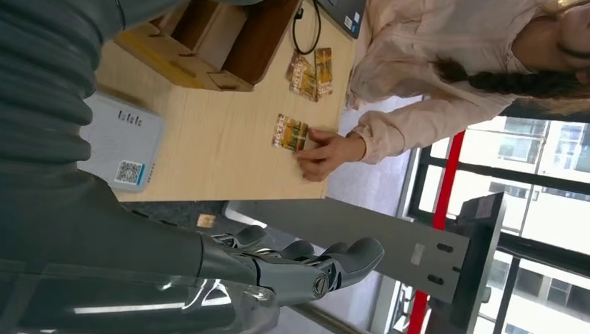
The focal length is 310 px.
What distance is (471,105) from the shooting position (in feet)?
2.381

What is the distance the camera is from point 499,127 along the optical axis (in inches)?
120.95

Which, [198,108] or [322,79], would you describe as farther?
[322,79]

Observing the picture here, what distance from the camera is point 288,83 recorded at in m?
0.505

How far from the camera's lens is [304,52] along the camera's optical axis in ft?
1.688

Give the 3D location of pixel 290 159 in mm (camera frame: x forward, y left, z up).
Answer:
(545, 8, 13)

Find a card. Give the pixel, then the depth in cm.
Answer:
[288,133], 53.0 cm

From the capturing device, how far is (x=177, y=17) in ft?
0.855

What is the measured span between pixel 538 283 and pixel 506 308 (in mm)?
385

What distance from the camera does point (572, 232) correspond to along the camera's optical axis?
8.935 ft

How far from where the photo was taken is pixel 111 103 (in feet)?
0.919

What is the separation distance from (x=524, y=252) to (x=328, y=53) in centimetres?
316.8

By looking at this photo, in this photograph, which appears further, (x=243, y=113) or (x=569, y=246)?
(x=569, y=246)

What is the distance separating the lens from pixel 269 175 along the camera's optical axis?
0.510 metres

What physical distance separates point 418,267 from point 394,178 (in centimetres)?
218.2

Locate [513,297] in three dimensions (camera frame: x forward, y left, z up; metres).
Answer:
(3.021, -2.183, -1.305)

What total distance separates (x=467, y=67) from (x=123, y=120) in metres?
0.756

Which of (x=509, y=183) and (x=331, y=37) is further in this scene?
(x=509, y=183)
